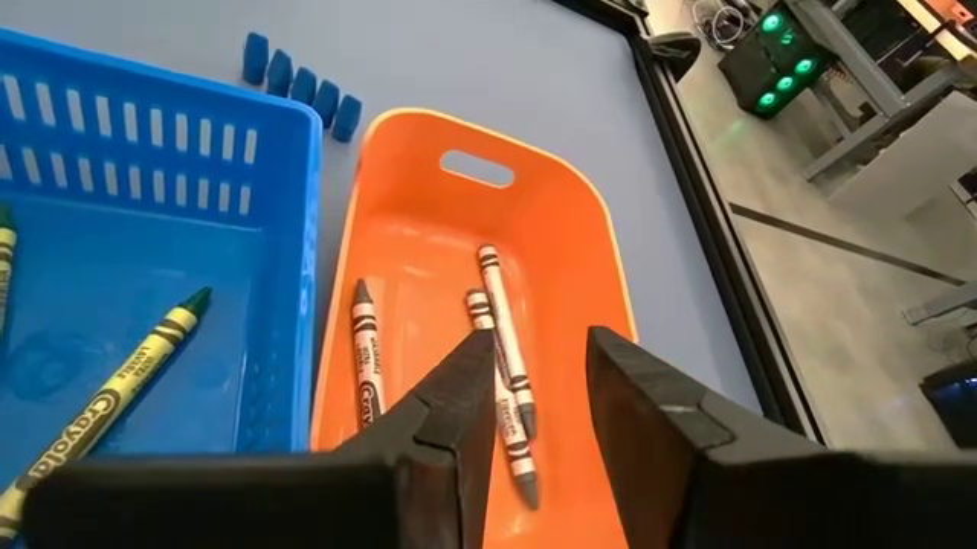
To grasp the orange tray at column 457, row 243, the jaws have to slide left.
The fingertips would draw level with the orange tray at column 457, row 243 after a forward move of 13.3 cm.
